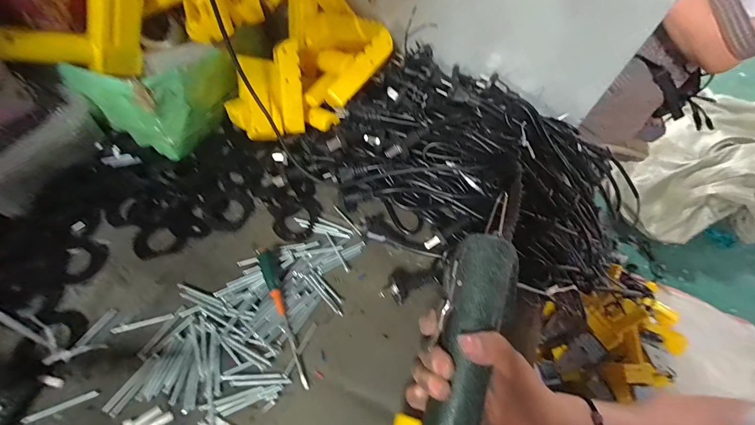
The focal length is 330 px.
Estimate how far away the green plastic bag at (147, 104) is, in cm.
44.6
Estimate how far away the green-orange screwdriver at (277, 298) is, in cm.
34.8
